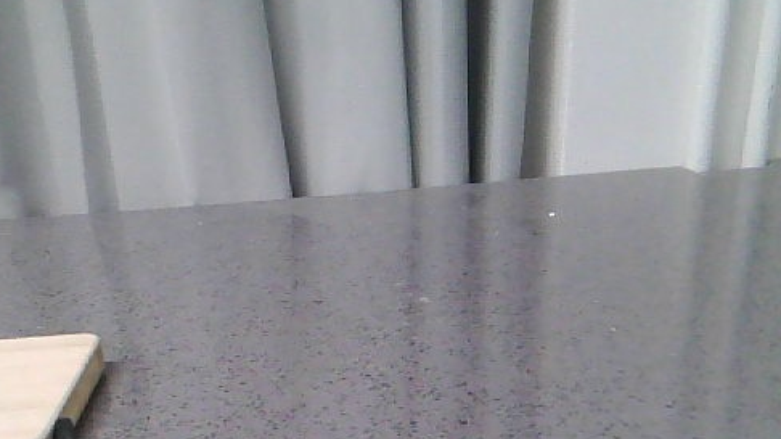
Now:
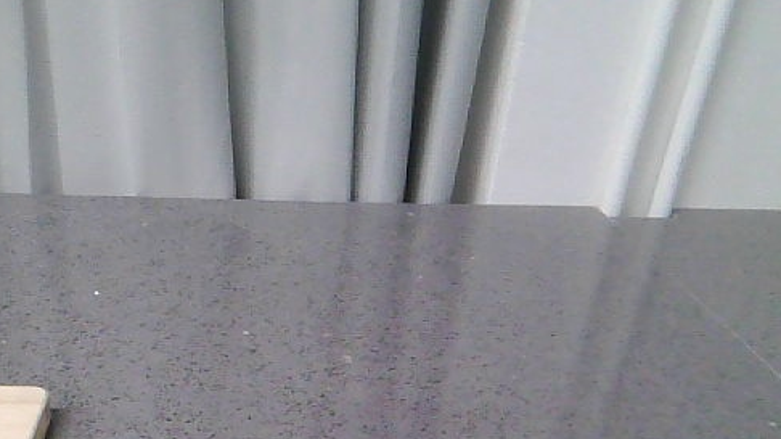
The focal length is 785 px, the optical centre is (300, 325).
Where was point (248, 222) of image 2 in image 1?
[307, 212]
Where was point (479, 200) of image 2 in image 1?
[551, 172]
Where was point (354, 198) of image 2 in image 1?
[416, 185]
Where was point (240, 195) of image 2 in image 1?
[297, 194]
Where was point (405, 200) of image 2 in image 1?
[471, 181]
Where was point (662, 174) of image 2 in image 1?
[750, 120]
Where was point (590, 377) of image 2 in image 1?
[707, 291]
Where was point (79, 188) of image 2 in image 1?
[135, 204]
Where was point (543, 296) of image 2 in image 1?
[638, 235]
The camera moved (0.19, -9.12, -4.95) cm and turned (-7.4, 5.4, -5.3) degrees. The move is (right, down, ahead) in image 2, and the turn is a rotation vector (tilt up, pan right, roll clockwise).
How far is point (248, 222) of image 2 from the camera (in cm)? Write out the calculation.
In image 1: (307, 212)
Lens distortion: small
With the camera's turn undone = (307, 212) rotated by (7.4, -5.4, 5.3) degrees = (248, 103)
Disparity in y = 103 − 222 = -119 px
Pixels from centre = 103 − 325 = -222 px
Depth = (focal length × move down − pixels from centre × move ahead) / disparity = (785 × (-9.12) − (-222) × (-4.95)) / (-119) = (-7159.2 − 1098.9) / (-119) = -8258.1 / (-119) = 69.4 cm
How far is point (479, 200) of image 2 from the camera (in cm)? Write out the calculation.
In image 1: (551, 172)
Lens distortion: small
With the camera's turn undone = (551, 172) rotated by (7.4, -5.4, 5.3) degrees = (496, 90)
Disparity in y = 90 − 200 = -110 px
Pixels from centre = 90 − 325 = -235 px
Depth = (focal length × move down − pixels from centre × move ahead) / disparity = (785 × (-9.12) − (-235) × (-4.95)) / (-110) = (-7159.2 − 1163.25) / (-110) = -8322.45 / (-110) = 75.7 cm
